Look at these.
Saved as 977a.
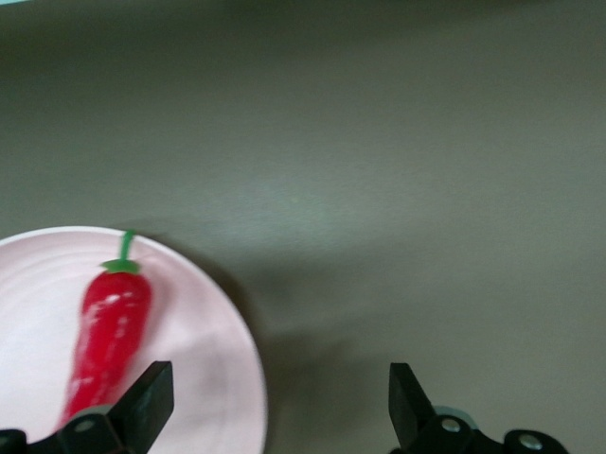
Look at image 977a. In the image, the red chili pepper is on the left.
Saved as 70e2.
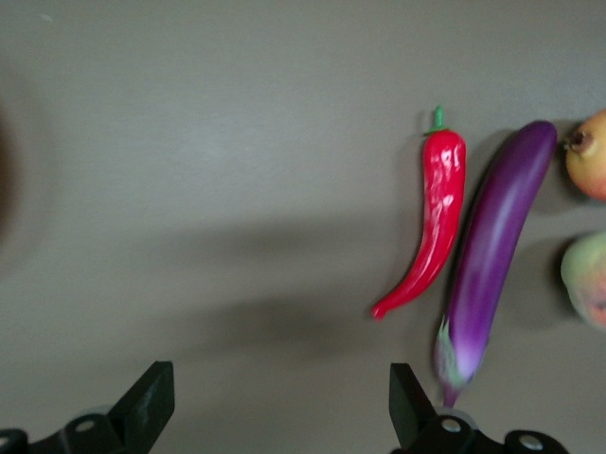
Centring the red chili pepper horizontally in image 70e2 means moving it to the left.
